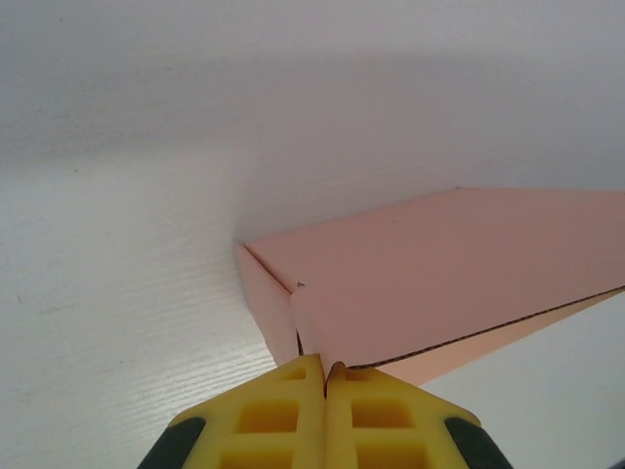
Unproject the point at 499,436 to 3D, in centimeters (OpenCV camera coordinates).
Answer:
(14.5, 15.3, 28.8)

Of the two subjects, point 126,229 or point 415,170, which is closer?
point 126,229

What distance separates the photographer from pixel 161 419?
0.654 feet

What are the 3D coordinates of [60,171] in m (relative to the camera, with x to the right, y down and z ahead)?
(-0.113, -0.029, 0.172)

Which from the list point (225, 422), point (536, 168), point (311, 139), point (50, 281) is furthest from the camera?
point (536, 168)

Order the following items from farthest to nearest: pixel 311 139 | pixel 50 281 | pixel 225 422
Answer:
pixel 311 139, pixel 50 281, pixel 225 422

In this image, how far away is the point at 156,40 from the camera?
17.9 centimetres

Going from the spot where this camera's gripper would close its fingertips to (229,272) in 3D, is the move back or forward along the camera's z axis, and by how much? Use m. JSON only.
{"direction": "forward", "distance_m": 0.111}

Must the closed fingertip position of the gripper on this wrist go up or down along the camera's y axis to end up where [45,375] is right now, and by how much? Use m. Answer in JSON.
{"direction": "down", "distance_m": 0.032}

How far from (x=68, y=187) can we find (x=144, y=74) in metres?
0.06

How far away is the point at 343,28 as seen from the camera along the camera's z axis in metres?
0.21

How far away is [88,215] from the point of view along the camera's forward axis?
0.18 meters

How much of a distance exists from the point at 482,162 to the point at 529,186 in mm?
47

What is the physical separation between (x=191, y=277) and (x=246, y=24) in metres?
0.13

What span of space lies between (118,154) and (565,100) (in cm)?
29.9

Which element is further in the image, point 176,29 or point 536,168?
point 536,168

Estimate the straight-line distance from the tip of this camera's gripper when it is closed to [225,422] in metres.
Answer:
0.04

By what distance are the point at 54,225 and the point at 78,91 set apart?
62 millimetres

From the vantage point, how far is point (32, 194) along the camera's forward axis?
169 mm

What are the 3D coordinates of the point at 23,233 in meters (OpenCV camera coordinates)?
(-0.128, -0.001, 0.170)

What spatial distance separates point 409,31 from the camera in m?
0.23

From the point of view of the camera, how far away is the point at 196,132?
0.624ft

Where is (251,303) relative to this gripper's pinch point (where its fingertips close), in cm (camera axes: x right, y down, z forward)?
(-3.2, 0.1, 10.3)

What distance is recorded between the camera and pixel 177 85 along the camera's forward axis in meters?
0.18

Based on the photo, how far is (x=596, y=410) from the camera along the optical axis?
324mm

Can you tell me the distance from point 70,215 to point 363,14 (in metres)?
0.19
